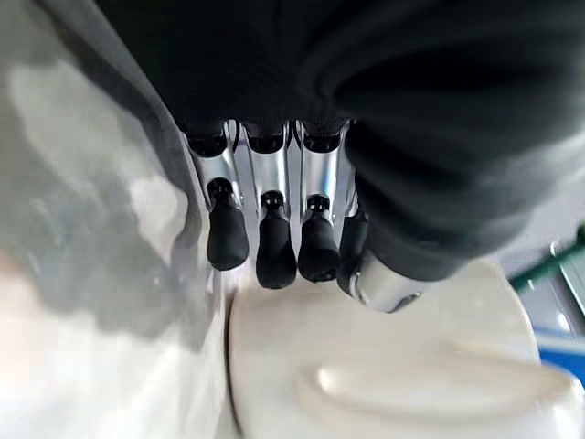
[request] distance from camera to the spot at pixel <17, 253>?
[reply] About 7.2cm.
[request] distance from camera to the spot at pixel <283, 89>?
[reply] About 7.0cm.
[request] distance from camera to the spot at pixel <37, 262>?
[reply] About 7.8cm.
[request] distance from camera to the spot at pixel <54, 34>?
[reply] About 8.2cm.
